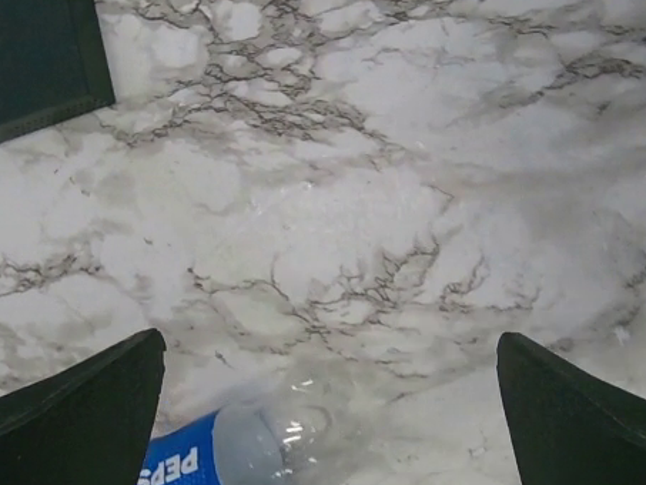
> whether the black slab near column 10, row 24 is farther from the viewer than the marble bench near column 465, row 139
yep
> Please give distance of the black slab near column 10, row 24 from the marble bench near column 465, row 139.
roughly 0.274 meters
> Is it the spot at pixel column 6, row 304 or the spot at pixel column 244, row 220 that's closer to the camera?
the spot at pixel column 244, row 220
